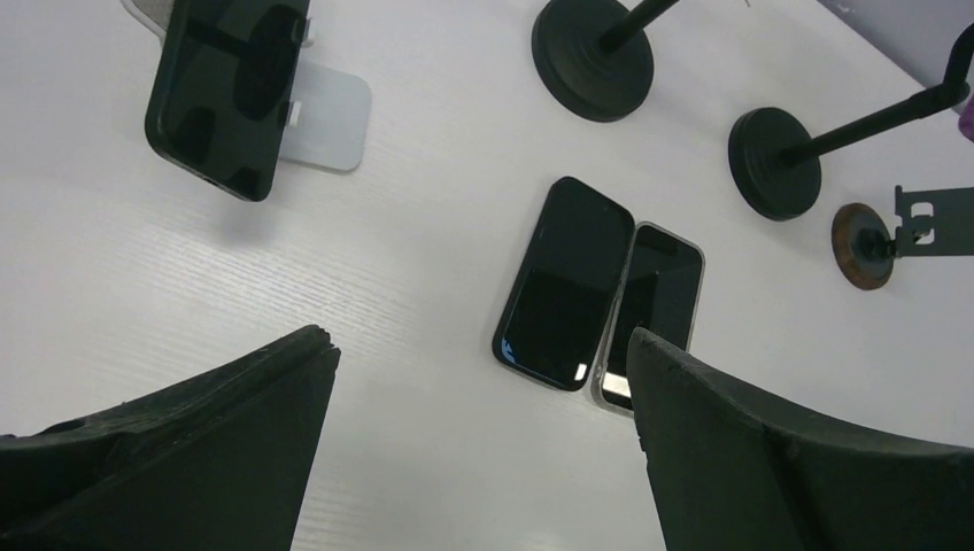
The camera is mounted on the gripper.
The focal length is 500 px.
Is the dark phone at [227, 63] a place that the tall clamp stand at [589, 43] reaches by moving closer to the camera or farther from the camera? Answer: Closer.
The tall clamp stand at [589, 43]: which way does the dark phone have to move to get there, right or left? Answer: Right.
